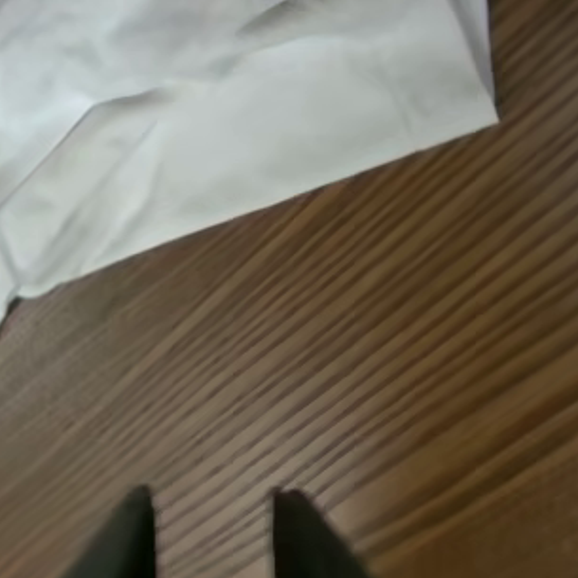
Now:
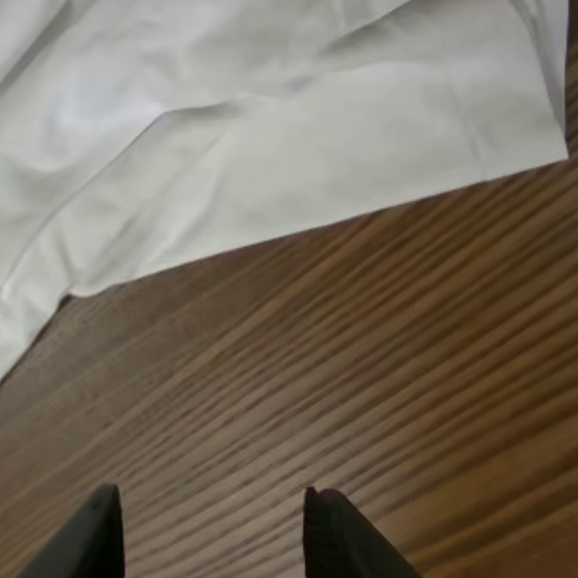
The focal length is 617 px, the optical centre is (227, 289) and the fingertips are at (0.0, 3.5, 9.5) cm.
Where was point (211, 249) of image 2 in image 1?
[155, 240]
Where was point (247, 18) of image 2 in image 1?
[163, 1]
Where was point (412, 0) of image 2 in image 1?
out of view
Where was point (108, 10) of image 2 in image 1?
[23, 3]
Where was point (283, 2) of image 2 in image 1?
out of view
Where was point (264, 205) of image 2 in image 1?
[204, 191]
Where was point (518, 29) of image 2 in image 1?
out of view
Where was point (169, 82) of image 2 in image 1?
[93, 73]
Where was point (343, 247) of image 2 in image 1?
[287, 227]
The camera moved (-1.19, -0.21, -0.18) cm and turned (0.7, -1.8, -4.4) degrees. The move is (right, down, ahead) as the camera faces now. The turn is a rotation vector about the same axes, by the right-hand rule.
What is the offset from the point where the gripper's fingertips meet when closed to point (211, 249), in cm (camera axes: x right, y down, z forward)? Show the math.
Match in image 1: (155, 240)
Lens distortion: small
Without the rotation = (155, 240) rotated by (-0.7, 1.8, 4.4) degrees = (178, 243)
Shift in x = 178 - 211 = -33 px
Pixels from centre = 178 - 227 = -49 px
Depth = (focal length * move right - pixels from centre * move ahead) / shift = (617 * (-1.19) - (-49) * (-0.18)) / (-33) = (-734.23 - 8.82) / (-33) = -743.05 / (-33) = 22.5 cm
Right of the camera = (x - centre x) * depth / focal length = (211 - 227) * 22.5 / 617 = -0.6 cm
Down from the camera = (y - centre y) * depth / focal length = (249 - 289) * 22.5 / 617 = -1.5 cm
Offset = (right, down, depth) - fingertips = (-0.6, -1.5, 22.5) - (0.0, 3.5, 9.5) = (-0.6, -5.0, 13.0) cm
Between the fingers? no
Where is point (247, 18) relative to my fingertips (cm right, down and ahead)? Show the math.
Match in image 1: (163, 1)
Lens distortion: small
Without the rotation = (163, 1) rotated by (-0.7, 1.8, 4.4) degrees = (205, 7)
Shift in x = 205 - 247 = -42 px
Pixels from centre = 205 - 227 = -22 px
Depth = (focal length * move right - pixels from centre * move ahead) / shift = (617 * (-1.19) - (-22) * (-0.18)) / (-42) = (-734.23 - 3.96) / (-42) = -738.19 / (-42) = 17.6 cm
Right of the camera = (x - centre x) * depth / focal length = (247 - 227) * 17.6 / 617 = 0.6 cm
Down from the camera = (y - centre y) * depth / focal length = (18 - 289) * 17.6 / 617 = -7.7 cm
Offset = (right, down, depth) - fingertips = (0.6, -7.7, 17.6) - (0.0, 3.5, 9.5) = (0.6, -11.2, 8.1) cm
Between the fingers? no
